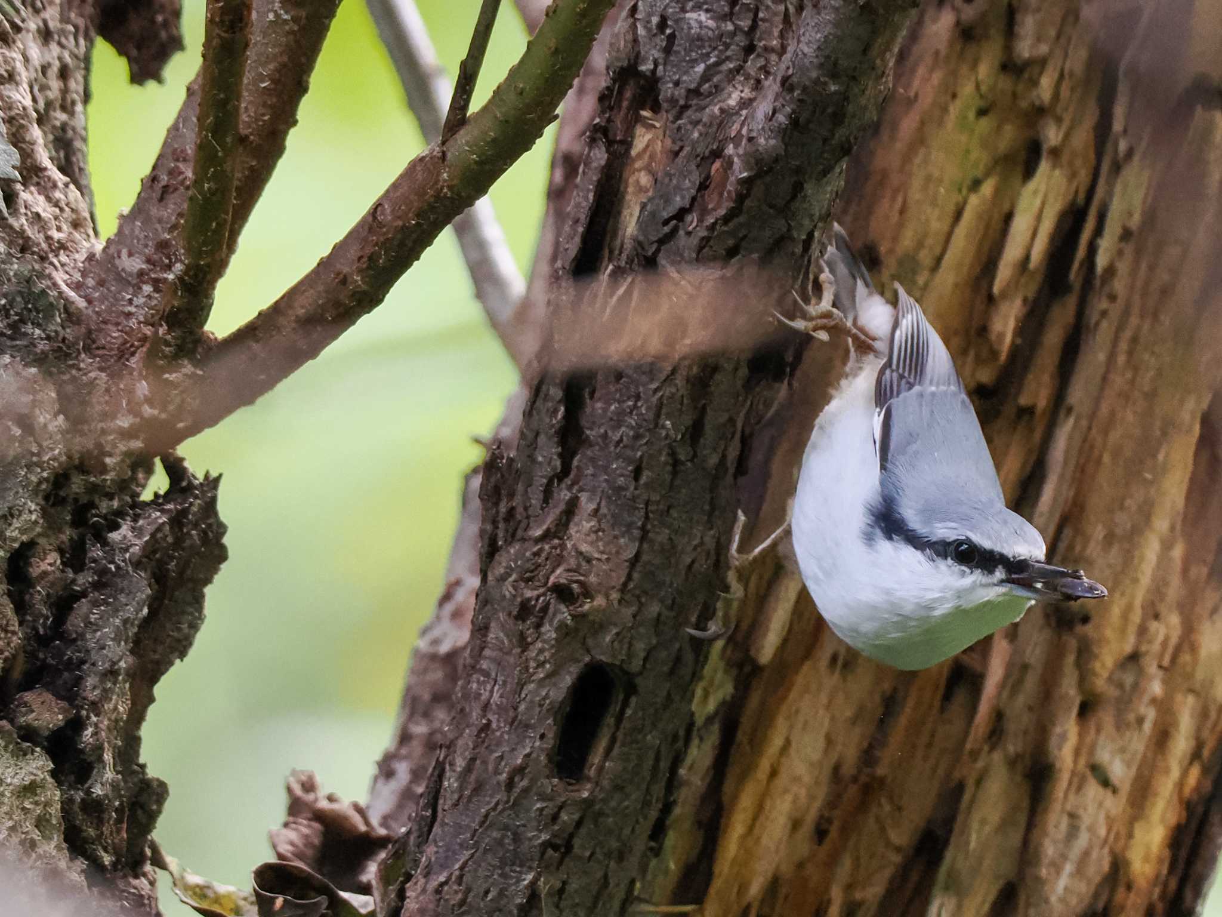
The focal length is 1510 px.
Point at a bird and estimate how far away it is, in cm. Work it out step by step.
Pixel: (908, 489)
Opposite edges: (835, 225), (952, 654)
Apparent size = sqrt((952 - 835)^2 + (654 - 225)^2) = 445 px
Physical size ≈ 8.7 cm
Distance from the camera = focal length * physical size / apparent size = 1510 * 8.7 / 445 = 29.5 cm
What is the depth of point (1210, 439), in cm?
31.8
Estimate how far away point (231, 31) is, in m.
0.21
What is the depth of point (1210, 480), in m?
0.32
